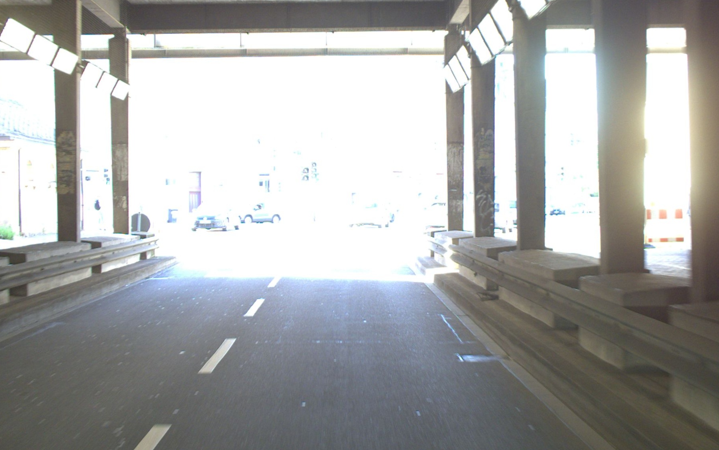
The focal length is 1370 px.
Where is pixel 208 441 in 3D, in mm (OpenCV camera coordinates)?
(-978, 1391, 8878)

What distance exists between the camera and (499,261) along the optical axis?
19.9m

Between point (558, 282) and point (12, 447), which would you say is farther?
point (558, 282)

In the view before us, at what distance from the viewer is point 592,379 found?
1068 centimetres

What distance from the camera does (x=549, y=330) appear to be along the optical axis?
14443mm

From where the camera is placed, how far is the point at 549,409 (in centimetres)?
1056

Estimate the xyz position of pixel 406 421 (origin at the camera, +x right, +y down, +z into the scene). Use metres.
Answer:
(0.34, 1.40, 9.87)

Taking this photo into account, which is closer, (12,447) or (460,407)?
(12,447)

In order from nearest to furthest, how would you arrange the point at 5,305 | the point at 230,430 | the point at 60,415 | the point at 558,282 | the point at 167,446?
the point at 167,446
the point at 230,430
the point at 60,415
the point at 558,282
the point at 5,305

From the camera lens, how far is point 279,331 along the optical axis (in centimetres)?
1655

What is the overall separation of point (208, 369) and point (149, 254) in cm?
1836

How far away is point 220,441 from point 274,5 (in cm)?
2474

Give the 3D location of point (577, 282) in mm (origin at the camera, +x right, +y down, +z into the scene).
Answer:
(2206, 577, 13917)

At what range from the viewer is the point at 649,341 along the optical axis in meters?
9.88

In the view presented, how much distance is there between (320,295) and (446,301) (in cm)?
233

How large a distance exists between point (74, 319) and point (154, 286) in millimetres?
7222

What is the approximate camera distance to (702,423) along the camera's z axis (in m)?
8.38

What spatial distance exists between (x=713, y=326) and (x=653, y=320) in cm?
220

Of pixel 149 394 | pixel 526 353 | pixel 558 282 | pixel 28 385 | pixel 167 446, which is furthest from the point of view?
pixel 558 282

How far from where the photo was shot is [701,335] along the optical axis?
333 inches

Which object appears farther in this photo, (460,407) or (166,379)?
(166,379)

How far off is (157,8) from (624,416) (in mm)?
25521

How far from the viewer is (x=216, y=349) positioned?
14607 mm
